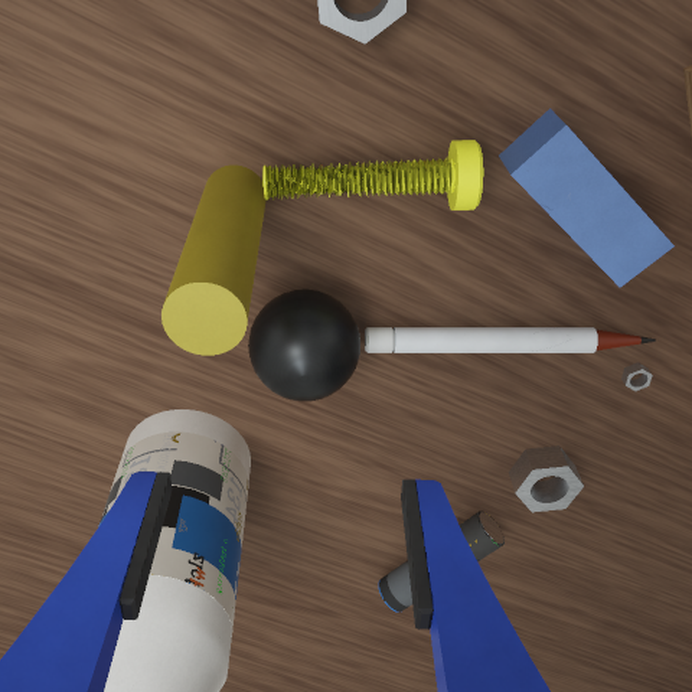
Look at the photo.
[INFO] the bolt lateral side vs the fingertips: right
[INFO] hand lateral shift for the cylinder at pixel (216, 265): 0.9 inches left
[INFO] jaw tip to the block at pixel (584, 199) distance: 6.6 inches
[INFO] sideways move to the pen: 2.8 inches right
[INFO] the nut at pixel (636, 382) lateral offset from jaws: 5.3 inches right
[INFO] distance, fingertips to the nut at pixel (547, 489): 9.5 inches
